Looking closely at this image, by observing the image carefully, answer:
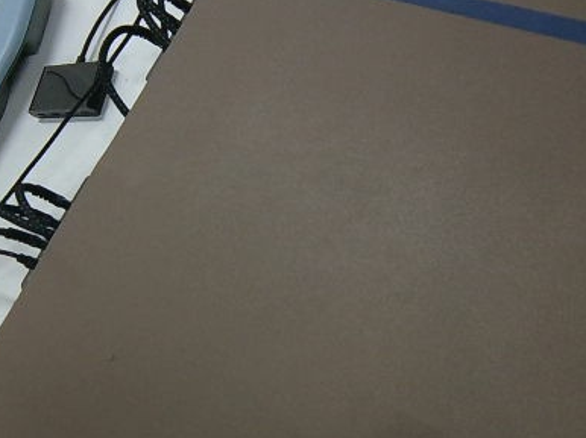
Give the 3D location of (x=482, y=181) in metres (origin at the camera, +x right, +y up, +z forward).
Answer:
(0.075, 0.015, 0.275)

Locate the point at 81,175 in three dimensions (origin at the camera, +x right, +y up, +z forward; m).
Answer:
(-0.161, 0.033, 0.544)

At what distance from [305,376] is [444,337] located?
0.192 feet

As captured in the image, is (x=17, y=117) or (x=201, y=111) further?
(x=17, y=117)

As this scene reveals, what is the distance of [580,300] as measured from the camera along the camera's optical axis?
0.789 feet

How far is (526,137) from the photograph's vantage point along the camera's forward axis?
273mm

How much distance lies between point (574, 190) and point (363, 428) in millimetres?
118

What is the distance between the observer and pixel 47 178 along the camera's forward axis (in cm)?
56.1

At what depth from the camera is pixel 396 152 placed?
0.981 feet

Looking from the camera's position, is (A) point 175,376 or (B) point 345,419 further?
(A) point 175,376

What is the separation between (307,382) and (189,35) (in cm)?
20.9

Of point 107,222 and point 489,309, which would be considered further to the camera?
point 107,222

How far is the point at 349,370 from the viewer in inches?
10.68

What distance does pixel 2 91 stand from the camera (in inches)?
24.14

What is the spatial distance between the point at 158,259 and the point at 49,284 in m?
0.07

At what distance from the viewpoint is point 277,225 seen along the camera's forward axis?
1.031 ft

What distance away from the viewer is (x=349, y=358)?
0.897 feet

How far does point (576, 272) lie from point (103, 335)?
21.6 centimetres

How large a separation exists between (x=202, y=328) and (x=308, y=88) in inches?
4.82

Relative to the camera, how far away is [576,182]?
25.7 cm

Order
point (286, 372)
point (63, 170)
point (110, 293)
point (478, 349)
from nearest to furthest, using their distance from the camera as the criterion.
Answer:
point (478, 349) < point (286, 372) < point (110, 293) < point (63, 170)

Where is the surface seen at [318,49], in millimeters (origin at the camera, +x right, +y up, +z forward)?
(12, 82, 341)

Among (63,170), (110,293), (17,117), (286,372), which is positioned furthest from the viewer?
(17,117)
